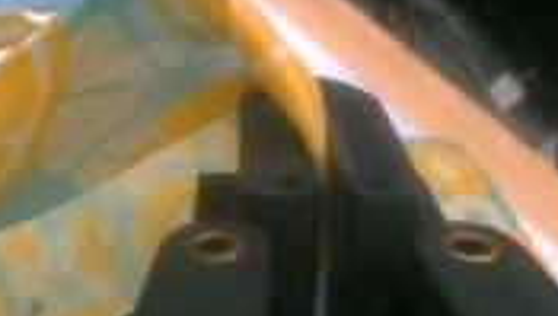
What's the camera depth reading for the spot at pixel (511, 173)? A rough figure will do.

48 centimetres

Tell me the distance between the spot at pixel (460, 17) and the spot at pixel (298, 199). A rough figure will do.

198 centimetres

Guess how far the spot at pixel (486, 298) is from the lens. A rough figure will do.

7 centimetres

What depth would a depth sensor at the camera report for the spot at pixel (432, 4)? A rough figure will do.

195 centimetres

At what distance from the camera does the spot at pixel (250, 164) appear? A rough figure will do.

9 centimetres

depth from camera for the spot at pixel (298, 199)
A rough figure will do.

8 centimetres

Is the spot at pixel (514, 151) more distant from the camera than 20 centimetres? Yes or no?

yes

